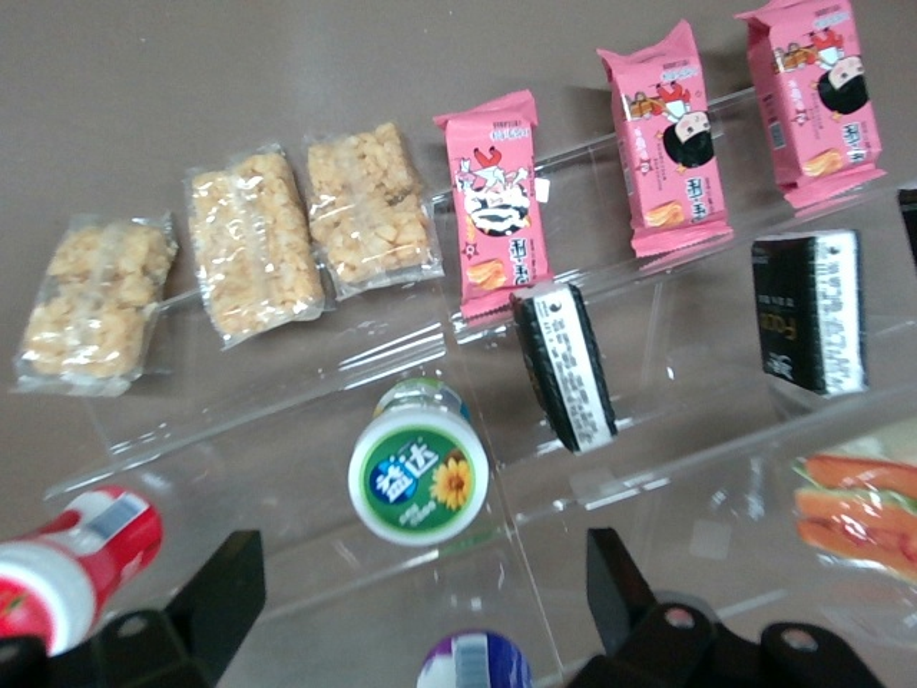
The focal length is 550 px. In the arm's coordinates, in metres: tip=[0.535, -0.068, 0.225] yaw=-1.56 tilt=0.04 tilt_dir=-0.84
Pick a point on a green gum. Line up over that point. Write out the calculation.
Green gum: pixel (417, 478)
Spot straight below the gripper: (435, 465)
Offset right in the picture ≈ -0.008 m
Offset up in the picture ≈ -0.005 m
Picture right, in the arm's axes = (cos(yaw), sin(yaw)) = (cos(-1.56), sin(-1.56)) = (0.011, -1.000)
Picture up, in the arm's axes = (-sin(yaw), cos(yaw)) = (1.000, 0.011)
Move = offset right × picture right + offset up × picture up = -0.008 × (0.011, -1.000) + (-0.005) × (1.000, 0.011) = (-0.005, 0.008) m
Goal = tip + move = (0.535, -0.068) + (-0.005, 0.008) = (0.530, -0.060) m
Distance to move = √((-0.005)² + 0.008²) = 0.009 m
Already lined up (within 0.02 m)? 0.009 < 0.02, so yes
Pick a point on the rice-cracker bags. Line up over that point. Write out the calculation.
Rice-cracker bags: pixel (255, 261)
Spot straight below the gripper: (435, 465)
Offset right in the picture ≈ -0.110 m
Offset up in the picture ≈ 0.087 m
Picture right, in the arm's axes = (cos(yaw), sin(yaw)) = (cos(-1.56), sin(-1.56)) = (0.011, -1.000)
Picture up, in the arm's axes = (-sin(yaw), cos(yaw)) = (1.000, 0.011)
Move = offset right × picture right + offset up × picture up = -0.110 × (0.011, -1.000) + 0.087 × (1.000, 0.011) = (0.086, 0.111) m
Goal = tip + move = (0.535, -0.068) + (0.086, 0.111) = (0.621, 0.043) m
Distance to move = √(0.086² + 0.111²) = 0.140 m
Already lined up (within 0.02 m)? 0.140 ≥ 0.02, so no
